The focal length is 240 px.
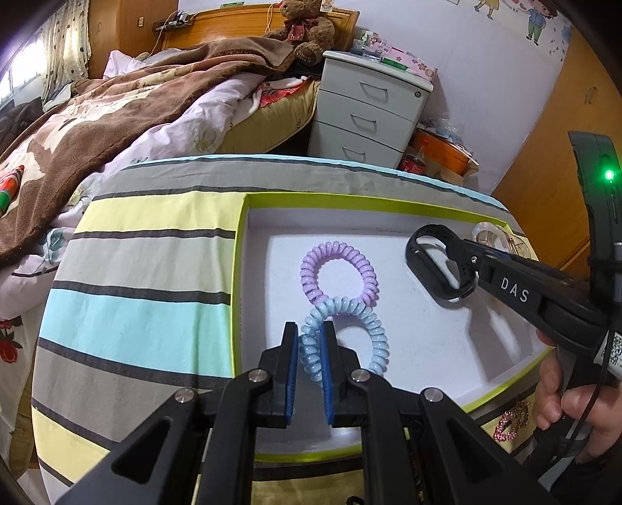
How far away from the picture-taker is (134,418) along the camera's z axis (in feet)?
0.288

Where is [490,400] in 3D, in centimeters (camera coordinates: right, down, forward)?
(14.2, 10.4, 12.3)

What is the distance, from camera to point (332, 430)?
0.106 m

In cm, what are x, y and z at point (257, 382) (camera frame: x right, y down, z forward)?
(-1.8, 4.0, 7.6)

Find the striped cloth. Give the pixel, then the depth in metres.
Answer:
(148, 272), 0.139 metres

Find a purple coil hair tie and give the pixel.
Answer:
[338, 272]

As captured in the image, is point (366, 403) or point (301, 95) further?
point (301, 95)

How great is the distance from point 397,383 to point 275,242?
12.3 centimetres

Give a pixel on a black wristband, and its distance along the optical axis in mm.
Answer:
(432, 260), 160 mm

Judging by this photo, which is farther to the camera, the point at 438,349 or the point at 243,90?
the point at 243,90

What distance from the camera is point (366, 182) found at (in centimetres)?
23.1

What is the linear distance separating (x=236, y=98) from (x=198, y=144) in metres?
0.216

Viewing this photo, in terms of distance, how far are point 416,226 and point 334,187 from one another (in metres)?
0.084

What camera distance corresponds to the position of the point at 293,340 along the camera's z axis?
10.6 centimetres

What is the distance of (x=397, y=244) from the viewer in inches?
7.32

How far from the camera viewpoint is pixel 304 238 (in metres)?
0.173

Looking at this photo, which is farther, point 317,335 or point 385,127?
point 385,127

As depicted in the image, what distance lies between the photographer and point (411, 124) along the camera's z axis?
69.0cm

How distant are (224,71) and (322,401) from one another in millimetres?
748

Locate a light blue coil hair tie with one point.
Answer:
(344, 338)

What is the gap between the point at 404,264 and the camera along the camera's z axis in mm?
176
